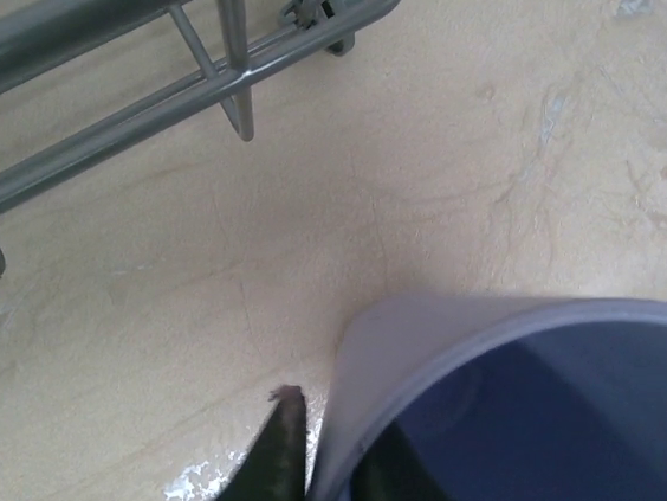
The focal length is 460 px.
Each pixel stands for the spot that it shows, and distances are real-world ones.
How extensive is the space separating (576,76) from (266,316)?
173 mm

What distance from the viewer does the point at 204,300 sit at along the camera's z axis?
0.182 m

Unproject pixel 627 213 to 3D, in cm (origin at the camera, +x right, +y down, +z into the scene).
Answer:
(13.2, -1.6, 20.8)

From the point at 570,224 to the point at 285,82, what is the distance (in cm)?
13.8

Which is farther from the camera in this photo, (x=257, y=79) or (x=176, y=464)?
(x=176, y=464)

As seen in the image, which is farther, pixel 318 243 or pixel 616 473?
pixel 318 243

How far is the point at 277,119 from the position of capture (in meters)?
0.188

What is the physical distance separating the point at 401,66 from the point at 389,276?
8.9cm

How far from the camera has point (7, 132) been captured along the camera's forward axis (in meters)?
0.174

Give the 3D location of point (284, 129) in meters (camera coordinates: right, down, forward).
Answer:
(-0.020, -0.049, 0.188)

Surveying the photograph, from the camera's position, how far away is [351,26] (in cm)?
9.8

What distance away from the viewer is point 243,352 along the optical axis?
183mm

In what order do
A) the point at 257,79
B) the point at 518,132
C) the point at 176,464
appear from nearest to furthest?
the point at 257,79 < the point at 176,464 < the point at 518,132

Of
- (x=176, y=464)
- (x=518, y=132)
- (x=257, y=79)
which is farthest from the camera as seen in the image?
(x=518, y=132)

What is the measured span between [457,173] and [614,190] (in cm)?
7.4

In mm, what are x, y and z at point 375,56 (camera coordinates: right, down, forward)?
(18, -82, 195)

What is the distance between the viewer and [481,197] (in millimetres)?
199

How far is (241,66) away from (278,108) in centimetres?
10.1

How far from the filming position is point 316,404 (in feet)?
0.610

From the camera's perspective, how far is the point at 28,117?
0.574 ft

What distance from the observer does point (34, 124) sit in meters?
0.175

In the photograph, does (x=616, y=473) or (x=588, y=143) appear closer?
(x=616, y=473)

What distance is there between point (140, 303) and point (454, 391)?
12.7 cm
